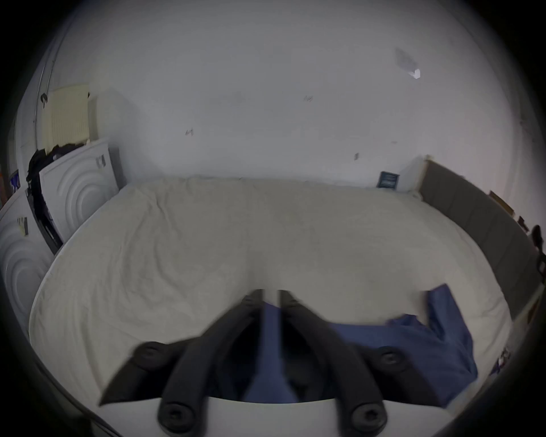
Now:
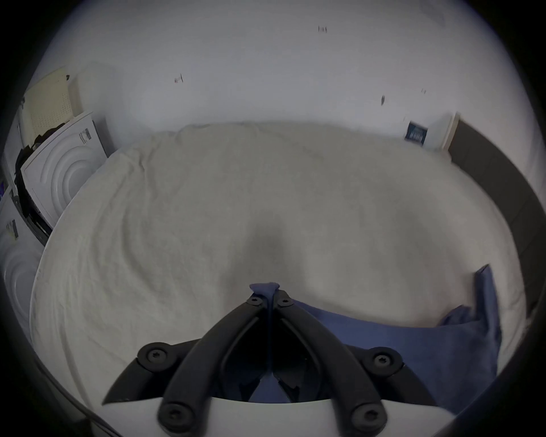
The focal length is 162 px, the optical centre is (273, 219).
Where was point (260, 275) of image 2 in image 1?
[255, 289]
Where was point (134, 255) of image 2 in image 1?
[169, 275]
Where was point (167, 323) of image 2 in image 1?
[197, 316]
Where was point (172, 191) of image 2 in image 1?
[193, 234]
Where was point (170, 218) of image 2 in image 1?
[194, 253]
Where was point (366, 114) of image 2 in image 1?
[342, 169]
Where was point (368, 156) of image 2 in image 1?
[336, 210]
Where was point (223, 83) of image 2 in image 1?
[226, 141]
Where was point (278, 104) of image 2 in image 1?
[269, 163]
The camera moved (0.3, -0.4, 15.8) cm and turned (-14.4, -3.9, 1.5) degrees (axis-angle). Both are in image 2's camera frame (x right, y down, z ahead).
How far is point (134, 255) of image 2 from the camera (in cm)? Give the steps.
Same point in image 1: (169, 275)
Lens distortion: too large to triangulate
Estimated depth ≈ 18.8 cm
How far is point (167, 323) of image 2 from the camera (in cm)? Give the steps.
Same point in image 1: (197, 316)
Lens distortion: too large to triangulate
Estimated depth ≈ 13.6 cm
